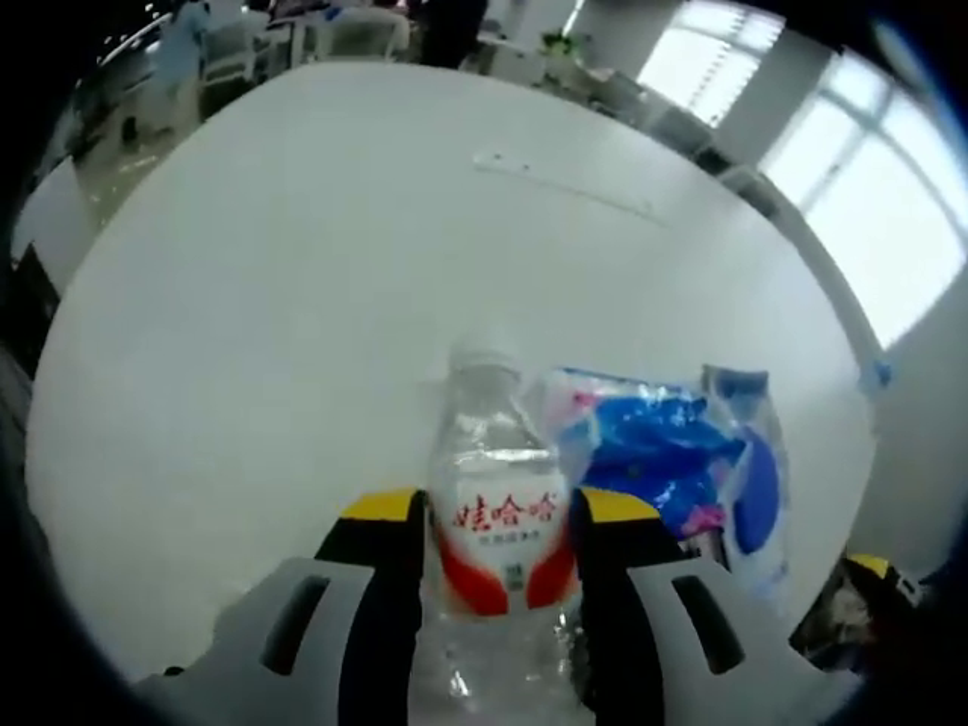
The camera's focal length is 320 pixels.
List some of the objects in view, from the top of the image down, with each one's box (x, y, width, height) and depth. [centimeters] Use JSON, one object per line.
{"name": "white chair", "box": [640, 94, 74, 65], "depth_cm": 160.8}
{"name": "blue plastic package", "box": [544, 369, 202, 169], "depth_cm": 15.3}

